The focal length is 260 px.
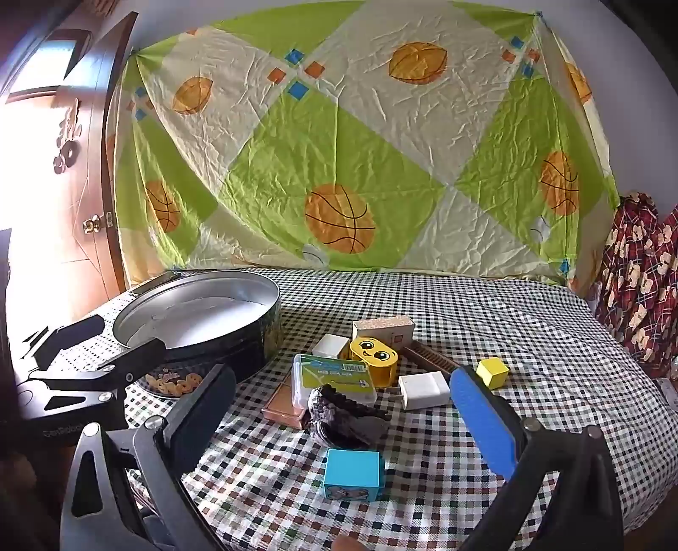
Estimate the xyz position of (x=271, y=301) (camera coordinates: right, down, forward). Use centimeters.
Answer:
(-11.1, 1.5, 40.4)

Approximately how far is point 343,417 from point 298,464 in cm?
5.9

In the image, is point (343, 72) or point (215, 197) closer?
point (343, 72)

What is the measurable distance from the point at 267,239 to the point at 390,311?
35.9cm

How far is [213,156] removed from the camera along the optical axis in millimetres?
518

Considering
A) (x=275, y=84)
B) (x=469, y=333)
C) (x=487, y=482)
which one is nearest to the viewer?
(x=487, y=482)

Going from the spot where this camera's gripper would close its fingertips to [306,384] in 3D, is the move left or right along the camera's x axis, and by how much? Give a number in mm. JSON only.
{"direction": "left", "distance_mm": 33}

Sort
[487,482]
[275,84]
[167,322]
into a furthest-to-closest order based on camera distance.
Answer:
1. [275,84]
2. [167,322]
3. [487,482]

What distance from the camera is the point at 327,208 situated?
21.48 inches

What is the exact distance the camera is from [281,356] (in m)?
0.33

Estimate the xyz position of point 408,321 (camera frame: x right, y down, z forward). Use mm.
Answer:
(85, 37, 326)

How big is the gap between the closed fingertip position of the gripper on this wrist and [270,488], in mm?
133

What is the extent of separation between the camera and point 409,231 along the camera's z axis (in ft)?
1.78

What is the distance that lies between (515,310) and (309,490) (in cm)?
44.5

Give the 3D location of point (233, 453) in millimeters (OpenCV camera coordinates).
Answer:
(-97, 144, 185)

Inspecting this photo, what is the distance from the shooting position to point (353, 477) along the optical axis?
0.14 meters

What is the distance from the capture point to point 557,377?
0.793 feet

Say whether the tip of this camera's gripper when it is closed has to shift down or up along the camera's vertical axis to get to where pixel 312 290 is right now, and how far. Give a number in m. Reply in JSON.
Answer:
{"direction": "up", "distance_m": 0.040}

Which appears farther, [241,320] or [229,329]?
[241,320]

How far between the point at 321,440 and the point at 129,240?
0.86m

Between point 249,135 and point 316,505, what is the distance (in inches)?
25.60

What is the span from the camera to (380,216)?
538 millimetres

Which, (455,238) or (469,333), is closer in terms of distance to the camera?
(469,333)

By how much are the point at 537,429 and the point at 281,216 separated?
0.59 meters

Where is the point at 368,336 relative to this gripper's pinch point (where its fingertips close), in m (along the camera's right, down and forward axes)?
(0.031, 0.018, 0.186)

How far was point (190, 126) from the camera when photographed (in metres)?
0.49

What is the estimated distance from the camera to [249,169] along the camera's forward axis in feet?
1.72
